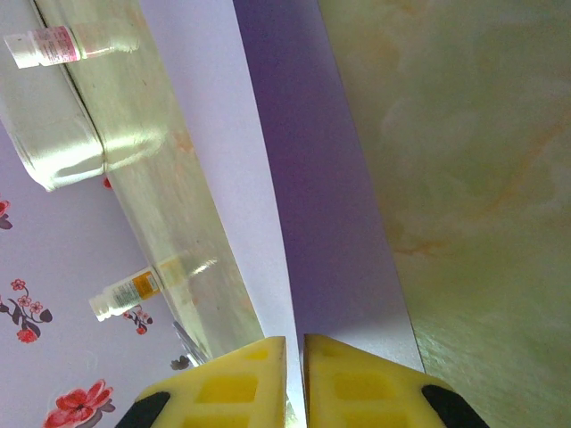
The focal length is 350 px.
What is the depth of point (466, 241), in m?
0.07
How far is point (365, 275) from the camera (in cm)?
9.3
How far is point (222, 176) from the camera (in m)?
0.15
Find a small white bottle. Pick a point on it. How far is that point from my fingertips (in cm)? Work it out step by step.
Where the fingertips would meet: at (294, 350), depth ≈ 9.3 cm
Small white bottle: at (121, 296), depth ≈ 55.0 cm
Ahead = object depth − fingertip depth = 55.0 − 9.3 = 45.7 cm
Right of the fingertips ≈ -26.6 cm
Down from the fingertips ≈ 9.4 cm
Total distance = √(ahead² + right² + down²) = √(45.7² + (-26.6)² + 9.4²) = 53.7 cm
